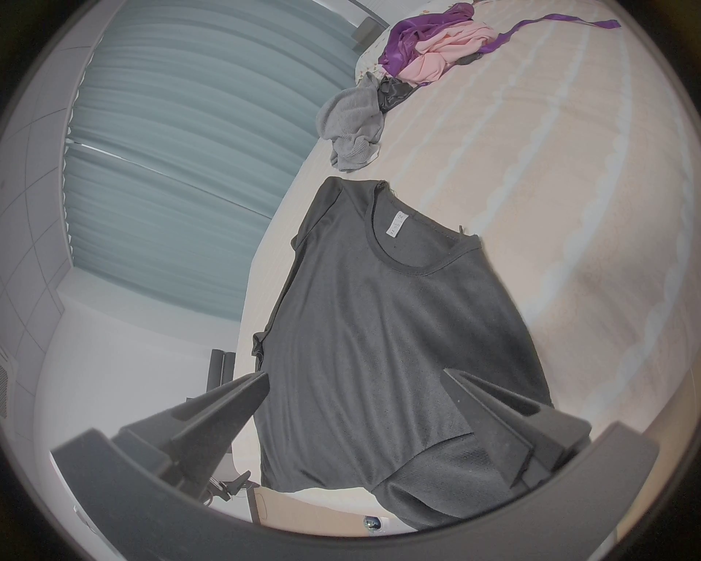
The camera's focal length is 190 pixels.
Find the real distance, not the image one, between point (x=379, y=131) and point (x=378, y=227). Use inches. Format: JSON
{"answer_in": 10.5}
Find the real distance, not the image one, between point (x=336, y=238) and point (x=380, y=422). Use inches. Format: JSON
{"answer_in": 10.7}
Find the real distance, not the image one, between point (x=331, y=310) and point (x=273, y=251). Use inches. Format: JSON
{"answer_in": 24.3}
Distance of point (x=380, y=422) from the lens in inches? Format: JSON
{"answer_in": 5.7}
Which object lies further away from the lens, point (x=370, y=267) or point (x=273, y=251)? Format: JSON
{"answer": "point (x=273, y=251)"}
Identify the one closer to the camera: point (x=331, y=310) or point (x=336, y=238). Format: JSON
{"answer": "point (x=331, y=310)"}
